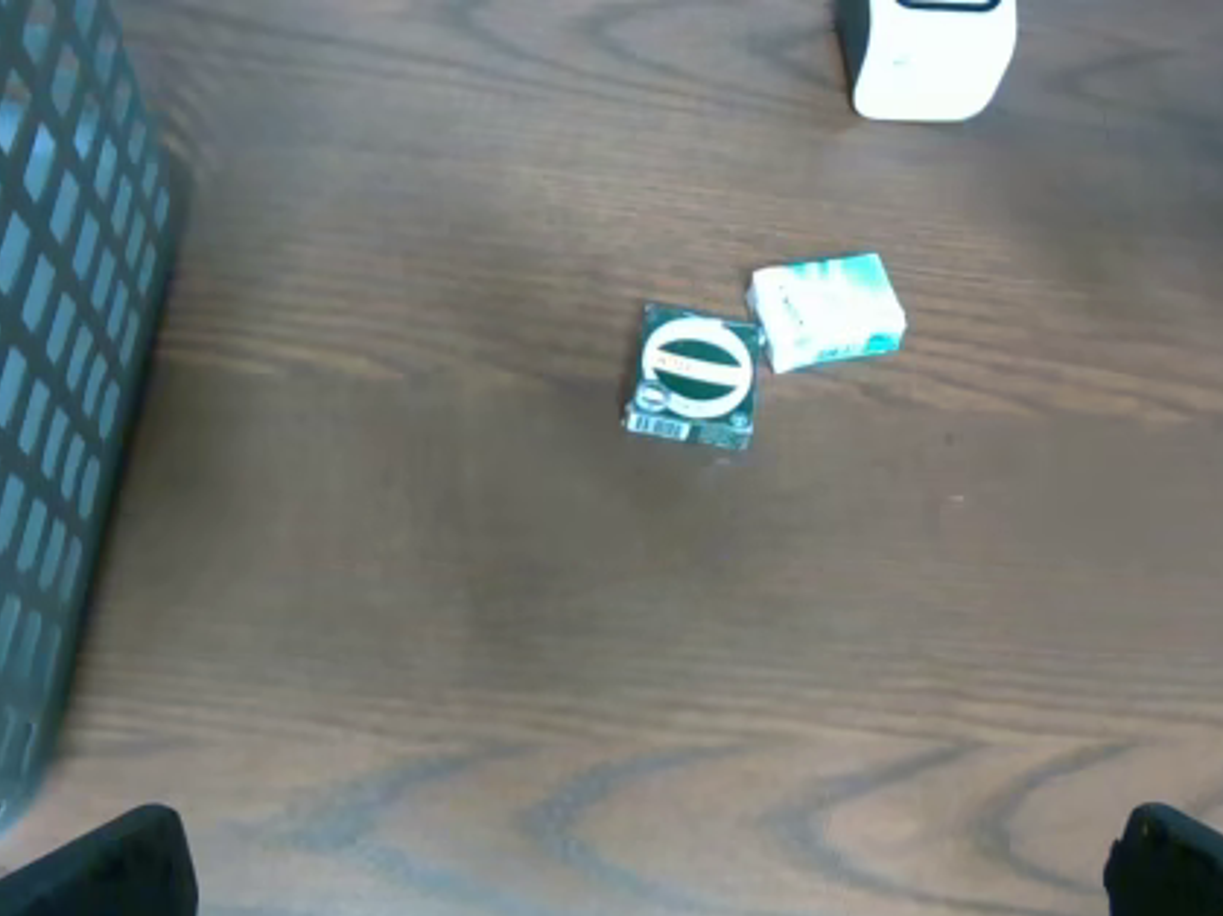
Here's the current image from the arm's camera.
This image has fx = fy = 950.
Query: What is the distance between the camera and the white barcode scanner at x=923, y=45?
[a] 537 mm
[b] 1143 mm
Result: [a] 537 mm
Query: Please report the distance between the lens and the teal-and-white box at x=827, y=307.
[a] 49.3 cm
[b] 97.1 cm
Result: [a] 49.3 cm
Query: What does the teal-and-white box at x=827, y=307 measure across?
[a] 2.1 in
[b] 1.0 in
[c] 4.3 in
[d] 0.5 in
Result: [a] 2.1 in
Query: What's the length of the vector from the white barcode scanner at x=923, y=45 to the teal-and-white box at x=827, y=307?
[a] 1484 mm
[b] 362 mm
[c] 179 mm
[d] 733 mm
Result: [c] 179 mm
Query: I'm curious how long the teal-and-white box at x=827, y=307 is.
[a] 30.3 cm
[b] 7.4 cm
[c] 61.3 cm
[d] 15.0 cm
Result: [b] 7.4 cm
